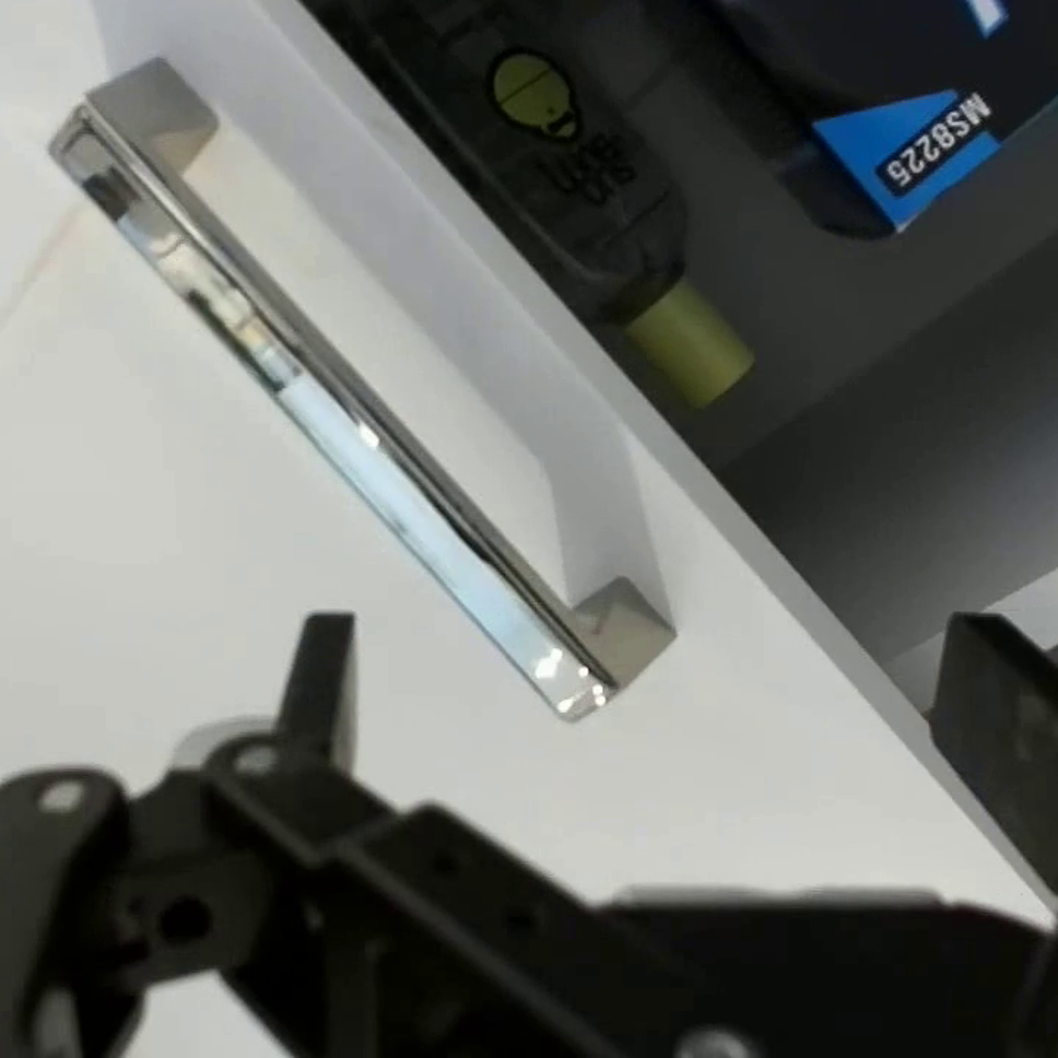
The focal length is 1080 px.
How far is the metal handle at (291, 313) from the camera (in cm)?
18.8
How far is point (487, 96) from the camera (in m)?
0.320
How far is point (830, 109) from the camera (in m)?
0.241
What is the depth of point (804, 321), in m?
0.448
